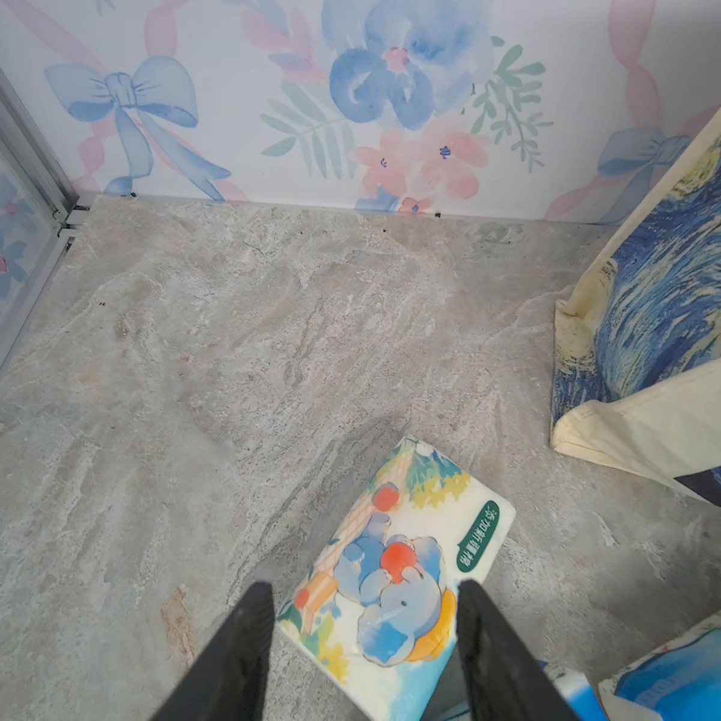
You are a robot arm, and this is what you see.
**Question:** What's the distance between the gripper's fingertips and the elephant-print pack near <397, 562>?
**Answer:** Looks like 15.9 centimeters.

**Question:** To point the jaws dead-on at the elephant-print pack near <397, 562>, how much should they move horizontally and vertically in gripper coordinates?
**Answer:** It's 1.8 centimeters to the right and 11.9 centimeters down in the gripper's frame.

